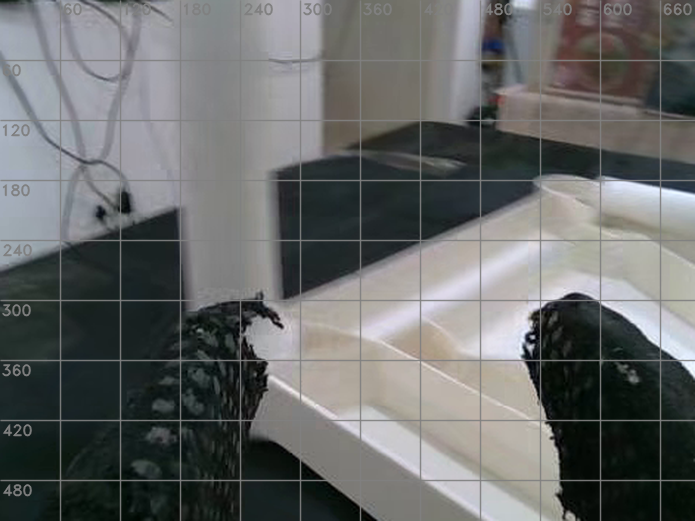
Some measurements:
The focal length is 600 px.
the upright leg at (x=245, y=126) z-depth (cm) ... 19.2
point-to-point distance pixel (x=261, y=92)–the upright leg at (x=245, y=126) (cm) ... 1.2
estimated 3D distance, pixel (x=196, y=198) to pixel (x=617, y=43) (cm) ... 93.5
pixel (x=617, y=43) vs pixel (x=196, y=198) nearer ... pixel (x=196, y=198)
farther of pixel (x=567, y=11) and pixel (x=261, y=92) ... pixel (x=567, y=11)
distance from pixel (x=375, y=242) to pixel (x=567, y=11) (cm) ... 76.3
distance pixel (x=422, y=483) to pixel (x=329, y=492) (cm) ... 4.5
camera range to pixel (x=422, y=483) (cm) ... 18.2
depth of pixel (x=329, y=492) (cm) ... 21.3
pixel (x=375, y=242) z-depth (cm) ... 40.3
